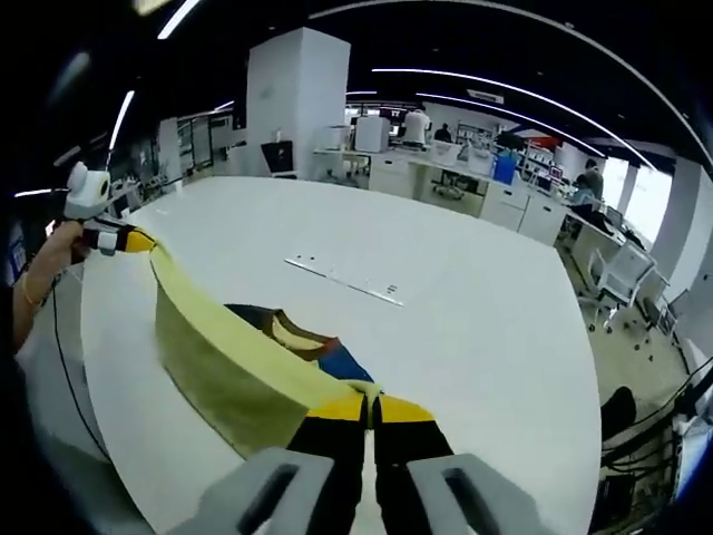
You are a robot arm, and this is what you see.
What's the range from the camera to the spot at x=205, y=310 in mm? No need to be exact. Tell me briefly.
Approximately 188 mm.
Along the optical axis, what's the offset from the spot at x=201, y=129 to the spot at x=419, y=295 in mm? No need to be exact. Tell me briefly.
Close to -3472 mm.
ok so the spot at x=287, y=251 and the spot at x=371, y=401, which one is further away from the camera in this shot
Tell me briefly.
The more distant is the spot at x=287, y=251.
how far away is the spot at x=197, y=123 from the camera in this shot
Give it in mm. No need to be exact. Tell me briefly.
The depth is 3724 mm.
